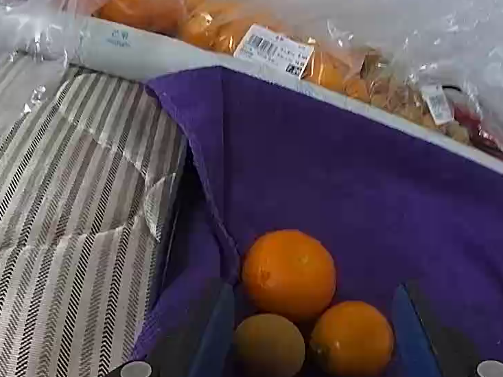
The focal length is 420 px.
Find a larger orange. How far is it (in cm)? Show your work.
Position in the image: (289, 275)
Opposite edges: (243, 259), (336, 289)
Span in the image = √((336 − 243)² + (289 − 259)²) = 98 px
Physical span ≈ 4.0 cm
Depth = focal length × physical span ÷ span in the image = 420 × 4.0 ÷ 98 = 17.1 cm
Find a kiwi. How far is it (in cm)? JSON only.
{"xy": [270, 348], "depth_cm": 14.5}
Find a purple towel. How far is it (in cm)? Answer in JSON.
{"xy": [390, 187], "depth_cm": 28.7}
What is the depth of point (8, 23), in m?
0.197
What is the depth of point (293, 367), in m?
0.148
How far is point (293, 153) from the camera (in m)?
0.259
